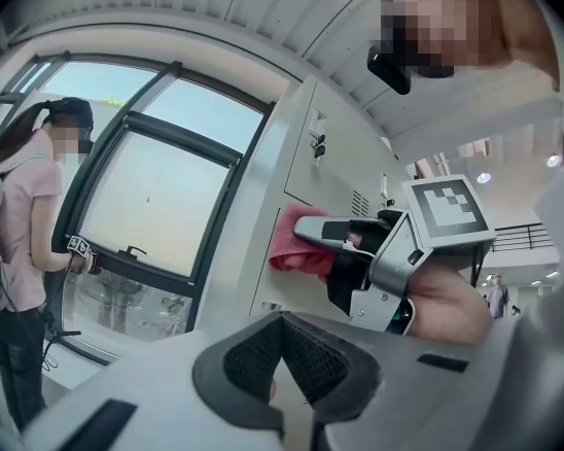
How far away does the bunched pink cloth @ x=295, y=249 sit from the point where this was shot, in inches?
Close to 7.2 in.
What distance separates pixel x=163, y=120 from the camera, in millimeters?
The depth is 758 mm.
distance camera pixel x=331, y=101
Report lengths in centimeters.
Close to 40.3 cm.
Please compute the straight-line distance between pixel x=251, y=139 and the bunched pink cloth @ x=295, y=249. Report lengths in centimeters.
Estimated: 115.7 cm.
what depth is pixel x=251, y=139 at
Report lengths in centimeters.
It's about 108.9 cm away.
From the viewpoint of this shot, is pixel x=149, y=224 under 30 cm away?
no
